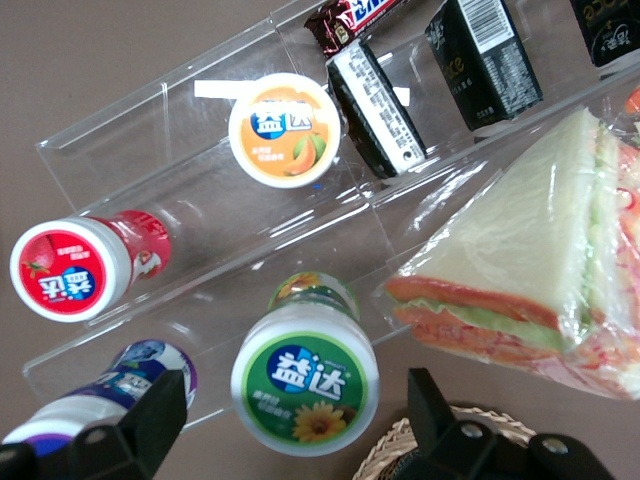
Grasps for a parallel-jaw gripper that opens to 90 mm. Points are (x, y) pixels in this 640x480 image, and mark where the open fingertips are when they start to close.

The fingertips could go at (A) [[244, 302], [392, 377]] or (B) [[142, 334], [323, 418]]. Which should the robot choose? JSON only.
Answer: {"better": "A", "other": "finger_hits_object"}

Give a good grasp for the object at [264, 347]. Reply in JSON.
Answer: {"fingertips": [[223, 339], [399, 369]]}

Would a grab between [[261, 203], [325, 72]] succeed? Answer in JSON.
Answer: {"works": true}

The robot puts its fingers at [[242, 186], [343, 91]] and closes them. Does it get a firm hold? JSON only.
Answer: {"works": true}

